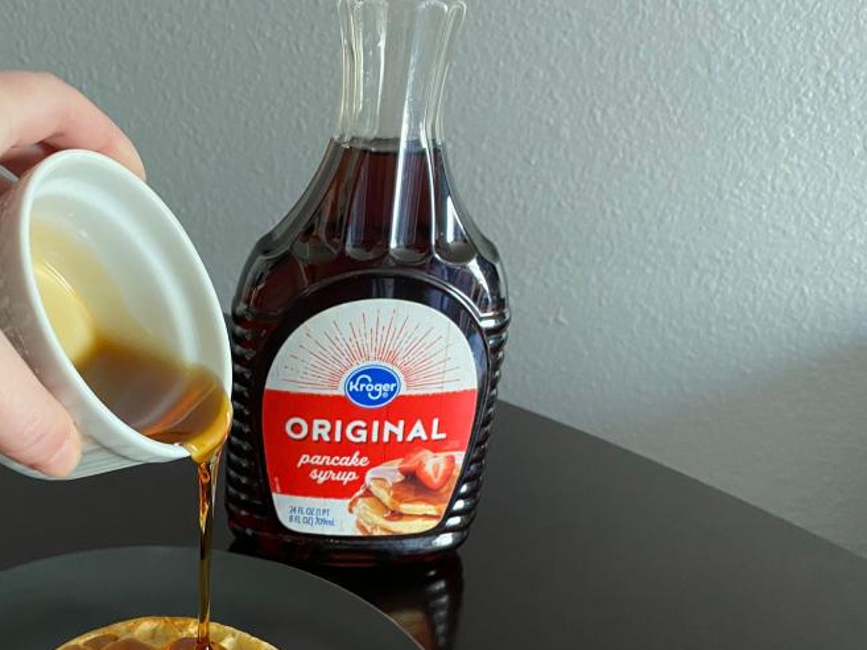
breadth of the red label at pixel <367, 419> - 7 centimeters.
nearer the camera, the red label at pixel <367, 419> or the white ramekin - The white ramekin.
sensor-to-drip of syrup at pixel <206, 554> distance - 45 centimeters.
